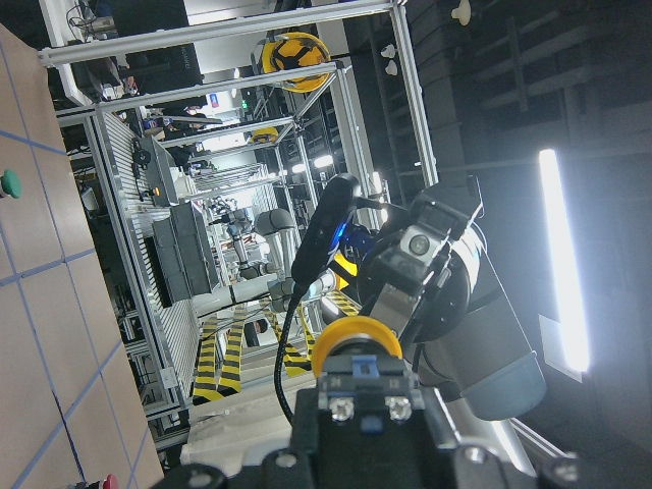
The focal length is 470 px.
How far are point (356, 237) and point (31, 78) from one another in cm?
101.9

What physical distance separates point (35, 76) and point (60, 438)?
0.790 meters

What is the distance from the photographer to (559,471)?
103mm

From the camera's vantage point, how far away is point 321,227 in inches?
13.44

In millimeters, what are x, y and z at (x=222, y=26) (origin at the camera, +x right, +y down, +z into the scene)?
(-271, -562, 1208)

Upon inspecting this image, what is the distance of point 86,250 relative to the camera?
1.107 m

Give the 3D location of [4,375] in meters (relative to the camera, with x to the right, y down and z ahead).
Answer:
(-0.429, 0.171, 0.622)

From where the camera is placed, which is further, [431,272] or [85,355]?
[85,355]

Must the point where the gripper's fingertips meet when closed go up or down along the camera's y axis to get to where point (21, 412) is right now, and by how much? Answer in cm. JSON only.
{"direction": "down", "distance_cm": 16.8}

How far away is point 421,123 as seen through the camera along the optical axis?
1.360 metres

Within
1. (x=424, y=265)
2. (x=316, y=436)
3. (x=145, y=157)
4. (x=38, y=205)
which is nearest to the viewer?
(x=316, y=436)

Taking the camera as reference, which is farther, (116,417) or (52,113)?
(52,113)

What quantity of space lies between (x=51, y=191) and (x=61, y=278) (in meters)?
0.197

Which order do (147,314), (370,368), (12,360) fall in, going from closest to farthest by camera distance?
(370,368) < (12,360) < (147,314)

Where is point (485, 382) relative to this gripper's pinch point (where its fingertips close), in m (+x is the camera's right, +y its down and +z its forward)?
(0.125, 0.062, 0.254)

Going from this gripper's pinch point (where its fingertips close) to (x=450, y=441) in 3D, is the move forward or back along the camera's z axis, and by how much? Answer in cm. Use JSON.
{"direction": "back", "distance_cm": 3.9}

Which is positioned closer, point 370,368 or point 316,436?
point 316,436

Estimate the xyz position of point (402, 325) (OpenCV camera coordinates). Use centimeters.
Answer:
(3.9, 4.2, 25.1)

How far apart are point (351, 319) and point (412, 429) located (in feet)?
0.235

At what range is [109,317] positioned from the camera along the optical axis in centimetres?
115.6

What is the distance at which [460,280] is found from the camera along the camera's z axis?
0.297 m

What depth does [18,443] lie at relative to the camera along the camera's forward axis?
612 mm

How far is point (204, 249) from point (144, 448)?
0.931 m

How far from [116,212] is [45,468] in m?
1.148

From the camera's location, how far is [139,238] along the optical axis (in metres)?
1.773

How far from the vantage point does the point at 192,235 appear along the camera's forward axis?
1.928m

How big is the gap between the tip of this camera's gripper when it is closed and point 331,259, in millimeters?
196
